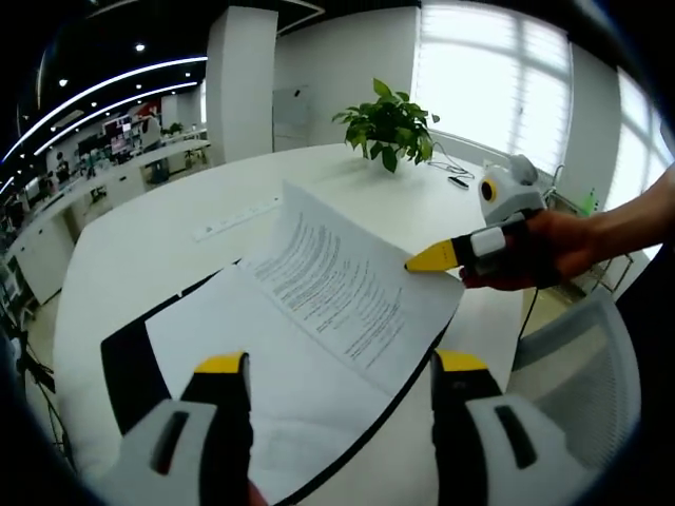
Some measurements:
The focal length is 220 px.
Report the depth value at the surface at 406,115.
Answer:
approx. 72.2 cm
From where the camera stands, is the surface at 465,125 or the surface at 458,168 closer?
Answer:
the surface at 458,168
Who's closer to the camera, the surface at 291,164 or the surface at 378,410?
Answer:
the surface at 378,410
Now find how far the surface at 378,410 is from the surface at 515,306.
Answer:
approx. 30.8 cm
